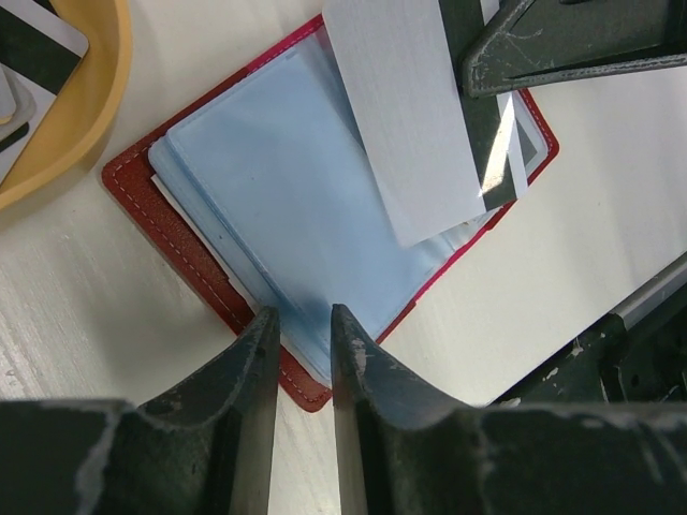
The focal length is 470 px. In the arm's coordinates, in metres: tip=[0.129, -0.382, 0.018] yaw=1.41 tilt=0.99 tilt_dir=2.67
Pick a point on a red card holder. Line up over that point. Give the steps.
Red card holder: at (127, 174)
Going straight down, the gripper lands at: (301, 316)
Gap right in the image ~ -0.053 m
Gap up in the image ~ 0.043 m
Image right, in the arm's axes = (cos(yaw), sin(yaw)) = (cos(1.41), sin(1.41)) = (0.160, 0.987)
Image up, in the arm's axes = (-sin(yaw), cos(yaw)) = (-0.987, 0.160)
Move = gap right * image right + gap up * image up = -0.053 * (0.160, 0.987) + 0.043 * (-0.987, 0.160) = (-0.051, -0.045) m
New position = tip + move = (0.129, -0.382) + (-0.051, -0.045) = (0.078, -0.427) m
Distance to move = sqrt((-0.051)**2 + (-0.045)**2) = 0.068 m
Lined up already (within 0.02 m)? 0.068 >= 0.02, so no
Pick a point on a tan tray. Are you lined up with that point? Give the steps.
Tan tray: at (83, 99)
Going straight down, the gripper lands at: (301, 316)
Gap right in the image ~ -0.064 m
Gap up in the image ~ 0.061 m
Image right, in the arm's axes = (cos(yaw), sin(yaw)) = (cos(1.41), sin(1.41)) = (0.160, 0.987)
Image up, in the arm's axes = (-sin(yaw), cos(yaw)) = (-0.987, 0.160)
Move = gap right * image right + gap up * image up = -0.064 * (0.160, 0.987) + 0.061 * (-0.987, 0.160) = (-0.070, -0.053) m
New position = tip + move = (0.129, -0.382) + (-0.070, -0.053) = (0.059, -0.435) m
Distance to move = sqrt((-0.070)**2 + (-0.053)**2) = 0.088 m
Lined up (within 0.02 m)? 0.088 >= 0.02, so no
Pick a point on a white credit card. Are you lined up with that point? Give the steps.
White credit card: at (57, 42)
Going straight down, the gripper lands at: (301, 316)
Gap right in the image ~ -0.070 m
Gap up in the image ~ 0.075 m
Image right, in the arm's axes = (cos(yaw), sin(yaw)) = (cos(1.41), sin(1.41)) = (0.160, 0.987)
Image up, in the arm's axes = (-sin(yaw), cos(yaw)) = (-0.987, 0.160)
Move = gap right * image right + gap up * image up = -0.070 * (0.160, 0.987) + 0.075 * (-0.987, 0.160) = (-0.085, -0.057) m
New position = tip + move = (0.129, -0.382) + (-0.085, -0.057) = (0.044, -0.439) m
Distance to move = sqrt((-0.085)**2 + (-0.057)**2) = 0.102 m
Lined up (within 0.02 m)? 0.102 >= 0.02, so no
